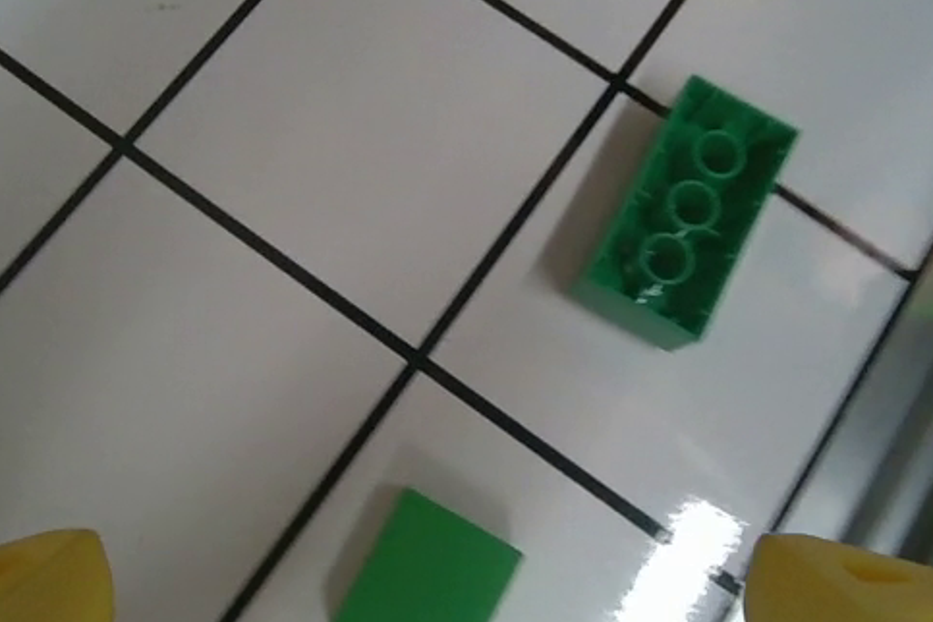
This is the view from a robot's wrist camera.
For the TCP to aim directly at the green lego at (414, 615), the required in-plane correction is 0.2 centimeters left and 7.0 centimeters down.
